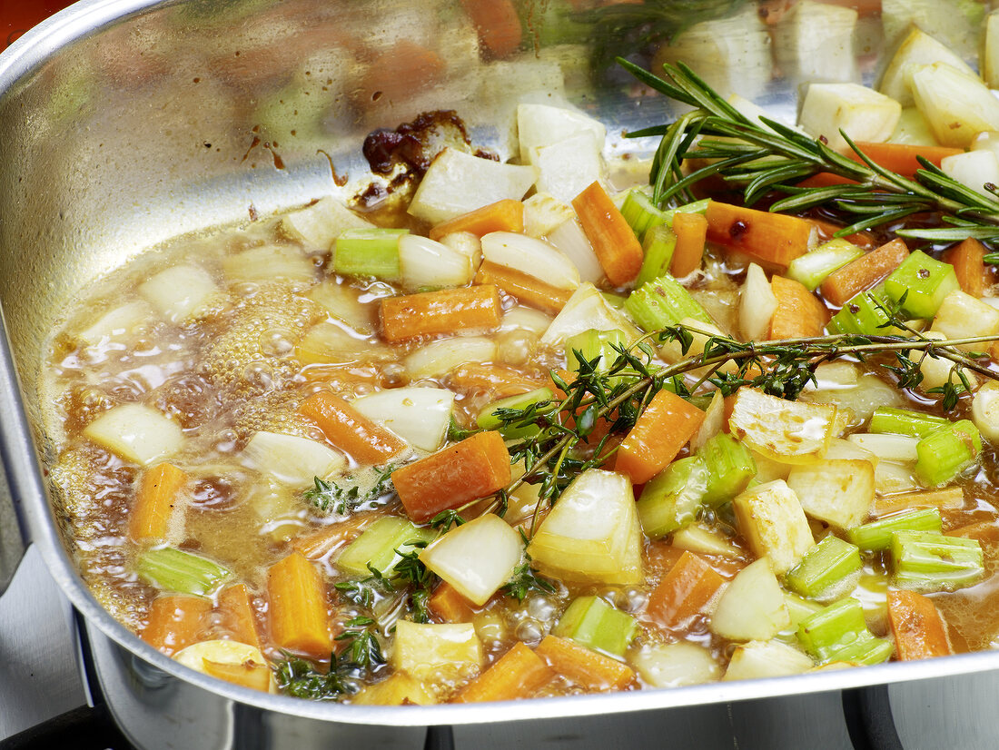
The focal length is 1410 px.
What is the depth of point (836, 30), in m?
0.437
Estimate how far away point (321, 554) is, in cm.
31.0
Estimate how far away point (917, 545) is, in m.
0.306
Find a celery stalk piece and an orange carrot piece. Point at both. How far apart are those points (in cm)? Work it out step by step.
Celery stalk piece: at (381, 546), depth ≈ 30.6 cm
Orange carrot piece: at (440, 312), depth ≈ 36.3 cm
Gap across the image ≈ 5.4 cm
Depth gap = 36.3 - 30.6 = 5.7 cm
Total distance = √(gap across the image² + depth gap²) = √(5.4² + 5.7²) = 7.9 cm
